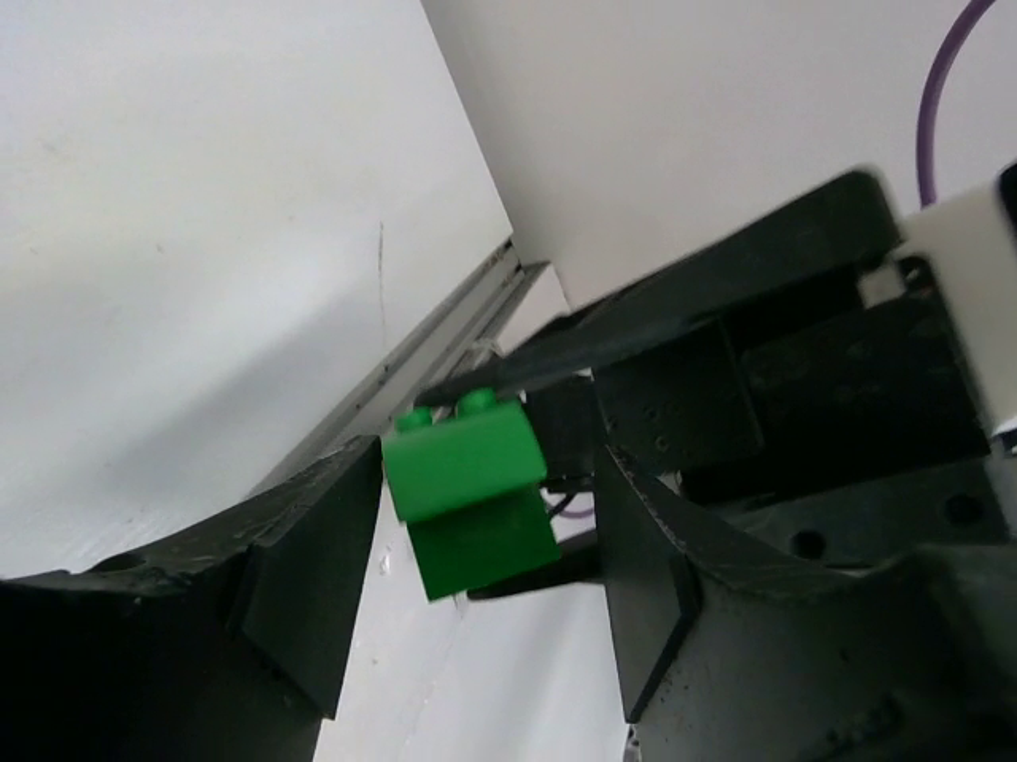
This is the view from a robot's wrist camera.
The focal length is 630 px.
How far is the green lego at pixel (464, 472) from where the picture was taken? 5.3 in
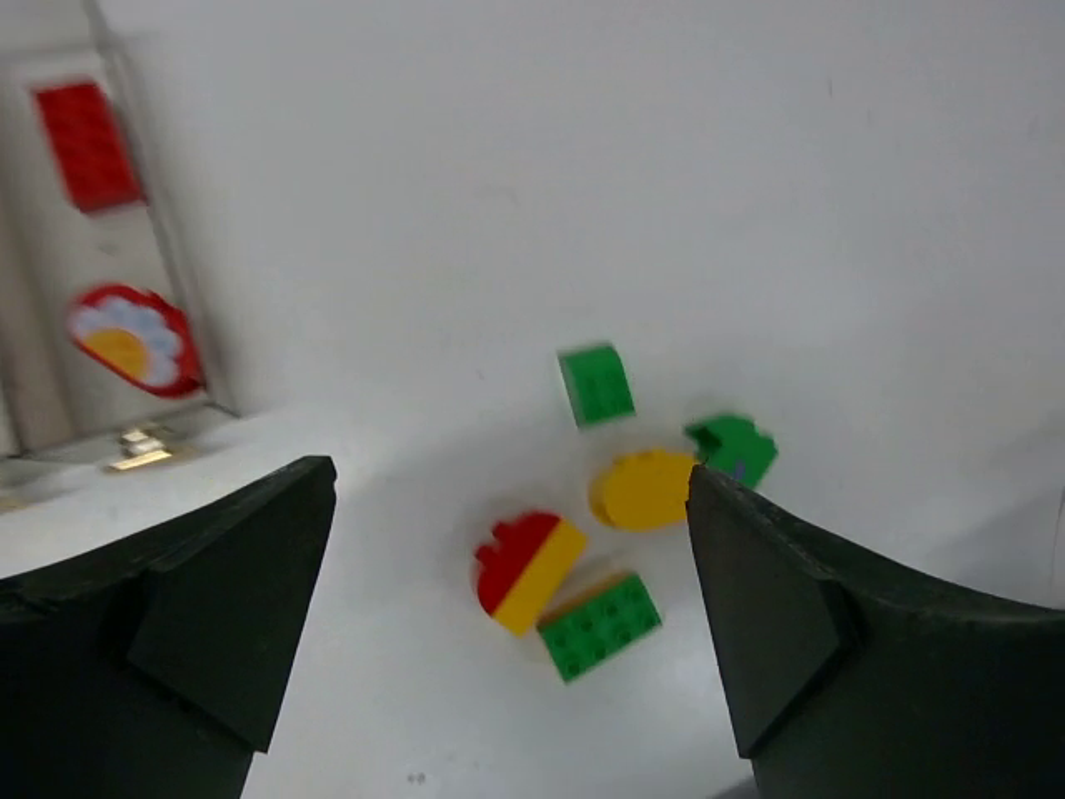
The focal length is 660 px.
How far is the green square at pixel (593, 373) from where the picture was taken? 15.0 in
